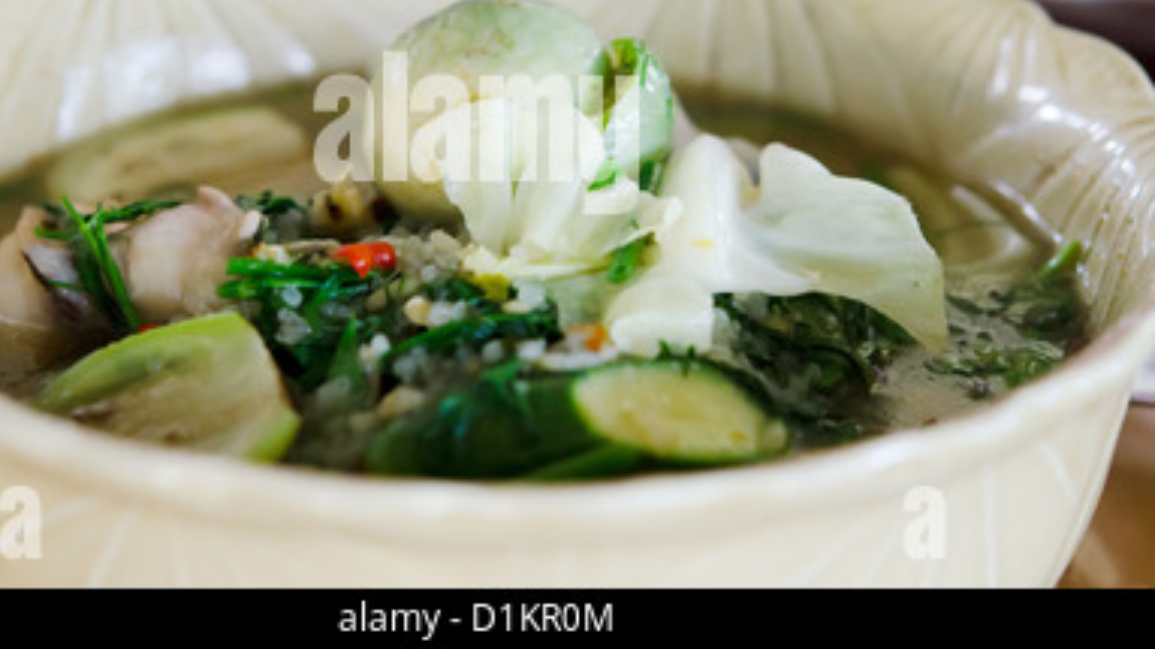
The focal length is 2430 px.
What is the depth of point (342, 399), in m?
0.34
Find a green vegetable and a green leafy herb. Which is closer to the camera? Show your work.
Green vegetable: pixel (580, 424), depth ≈ 32.1 cm
Green leafy herb: pixel (101, 255), depth ≈ 37.5 cm
Depths: 32.1 < 37.5
Closer: green vegetable
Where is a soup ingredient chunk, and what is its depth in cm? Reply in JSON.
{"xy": [182, 390], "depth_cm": 33.9}
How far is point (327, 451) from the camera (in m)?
0.33
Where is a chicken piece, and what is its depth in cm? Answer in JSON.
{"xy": [28, 300], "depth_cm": 38.0}
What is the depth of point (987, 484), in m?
0.32
